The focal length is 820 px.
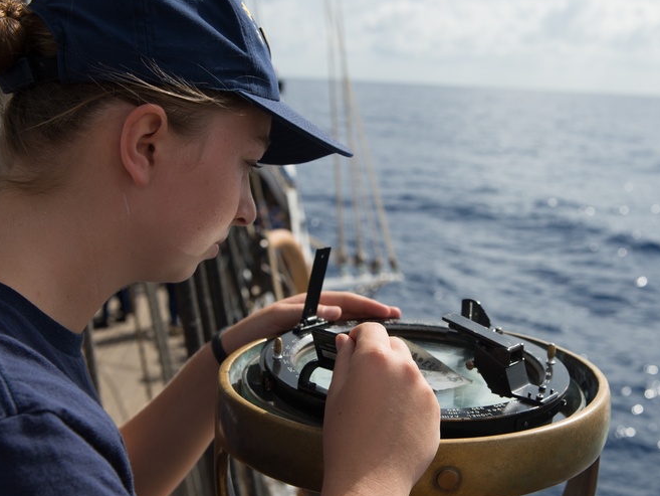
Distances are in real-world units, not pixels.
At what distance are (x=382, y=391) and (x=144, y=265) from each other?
279 millimetres

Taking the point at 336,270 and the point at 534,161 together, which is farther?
the point at 534,161

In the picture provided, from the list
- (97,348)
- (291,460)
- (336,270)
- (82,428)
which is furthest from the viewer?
(336,270)

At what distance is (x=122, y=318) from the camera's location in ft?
23.5

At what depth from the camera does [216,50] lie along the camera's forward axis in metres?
0.76

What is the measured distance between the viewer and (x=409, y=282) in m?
16.0

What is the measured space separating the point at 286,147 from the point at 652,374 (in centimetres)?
1024

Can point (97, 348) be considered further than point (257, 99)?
Yes

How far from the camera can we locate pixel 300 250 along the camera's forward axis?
2.57m

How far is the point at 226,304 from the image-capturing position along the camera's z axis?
234cm

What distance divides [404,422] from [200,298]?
146cm

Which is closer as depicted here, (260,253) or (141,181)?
(141,181)

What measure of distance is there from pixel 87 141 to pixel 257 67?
0.55ft

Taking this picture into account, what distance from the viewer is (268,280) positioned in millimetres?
3395

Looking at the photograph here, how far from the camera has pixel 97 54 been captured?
74 centimetres

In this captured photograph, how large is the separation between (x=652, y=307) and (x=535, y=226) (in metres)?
8.67

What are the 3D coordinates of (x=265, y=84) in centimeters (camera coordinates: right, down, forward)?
(-6, -16, 80)

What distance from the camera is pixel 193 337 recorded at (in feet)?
6.23

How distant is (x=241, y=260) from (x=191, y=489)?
1415 mm

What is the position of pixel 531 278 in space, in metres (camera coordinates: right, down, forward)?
(4.05, 0.60, 16.26)

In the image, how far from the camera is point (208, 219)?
0.79 metres

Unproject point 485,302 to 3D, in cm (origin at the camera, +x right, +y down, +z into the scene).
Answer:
(266, 93, 1392)

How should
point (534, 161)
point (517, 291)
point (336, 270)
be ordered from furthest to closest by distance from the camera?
1. point (534, 161)
2. point (336, 270)
3. point (517, 291)
